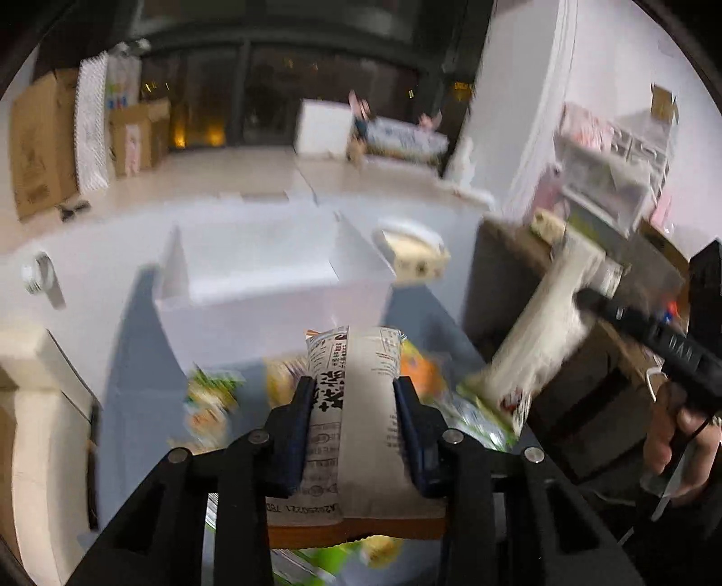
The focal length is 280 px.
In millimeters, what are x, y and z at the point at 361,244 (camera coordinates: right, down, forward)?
(8, -102, 408)

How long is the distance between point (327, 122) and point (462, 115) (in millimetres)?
504

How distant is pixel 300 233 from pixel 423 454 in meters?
0.447

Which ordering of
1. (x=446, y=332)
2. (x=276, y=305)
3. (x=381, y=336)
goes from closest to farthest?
(x=381, y=336) < (x=276, y=305) < (x=446, y=332)

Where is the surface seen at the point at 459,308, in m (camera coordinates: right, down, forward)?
(0.363, -0.014, 0.930)

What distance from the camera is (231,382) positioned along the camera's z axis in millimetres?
289

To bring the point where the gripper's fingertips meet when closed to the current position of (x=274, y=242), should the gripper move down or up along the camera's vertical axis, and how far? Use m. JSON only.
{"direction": "up", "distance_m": 0.155}

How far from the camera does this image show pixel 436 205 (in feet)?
1.989

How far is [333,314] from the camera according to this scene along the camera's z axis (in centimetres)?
34.1

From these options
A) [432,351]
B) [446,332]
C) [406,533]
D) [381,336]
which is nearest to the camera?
[406,533]

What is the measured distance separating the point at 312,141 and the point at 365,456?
2.858 ft

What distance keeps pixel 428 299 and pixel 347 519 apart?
1.594 ft

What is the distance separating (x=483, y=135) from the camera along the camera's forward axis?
0.669 m

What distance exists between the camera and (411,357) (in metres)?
0.357

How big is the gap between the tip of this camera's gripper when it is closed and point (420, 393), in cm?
22.1

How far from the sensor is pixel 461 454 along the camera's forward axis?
0.218 feet

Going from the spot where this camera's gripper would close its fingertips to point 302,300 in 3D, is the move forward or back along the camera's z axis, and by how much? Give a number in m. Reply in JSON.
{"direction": "forward", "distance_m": 0.173}

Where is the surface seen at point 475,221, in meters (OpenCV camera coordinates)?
(0.325, -0.248, 0.678)

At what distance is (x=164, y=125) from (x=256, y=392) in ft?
2.848

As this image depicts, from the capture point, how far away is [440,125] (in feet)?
2.873

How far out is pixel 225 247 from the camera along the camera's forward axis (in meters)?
0.419

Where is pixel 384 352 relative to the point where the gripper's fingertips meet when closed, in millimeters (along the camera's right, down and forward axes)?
(13, -17, -11)

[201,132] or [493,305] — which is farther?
[493,305]

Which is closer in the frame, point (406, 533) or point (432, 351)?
point (406, 533)

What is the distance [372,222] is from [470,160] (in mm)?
468

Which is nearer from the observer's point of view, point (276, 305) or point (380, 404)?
point (380, 404)

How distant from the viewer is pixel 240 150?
74.2 cm
